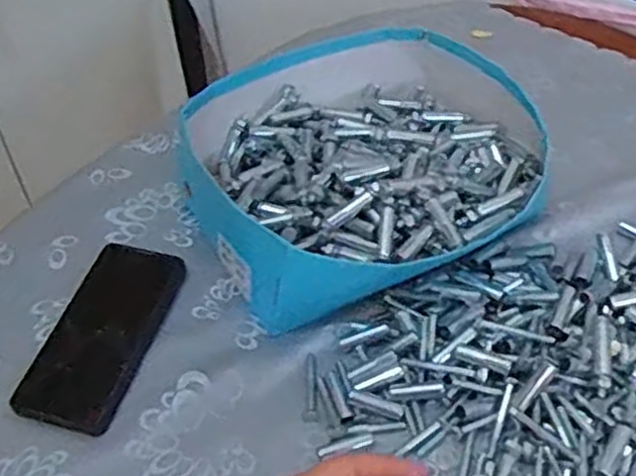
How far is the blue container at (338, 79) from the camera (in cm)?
64.3
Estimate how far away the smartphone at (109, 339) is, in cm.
58.1
